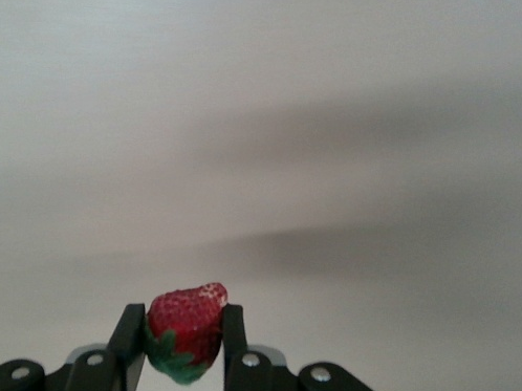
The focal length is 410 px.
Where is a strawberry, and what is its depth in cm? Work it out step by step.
Location: (182, 329)
Endpoints: (174, 380), (190, 289)
Size in the image = sqrt((190 - 174)^2 + (380 - 289)^2) = 92 px
Physical size: about 3.2 cm
Depth = focal length * physical size / size in the image = 410 * 3.2 / 92 = 14.3 cm
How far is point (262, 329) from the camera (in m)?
0.274
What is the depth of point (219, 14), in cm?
22.2
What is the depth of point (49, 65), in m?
0.240
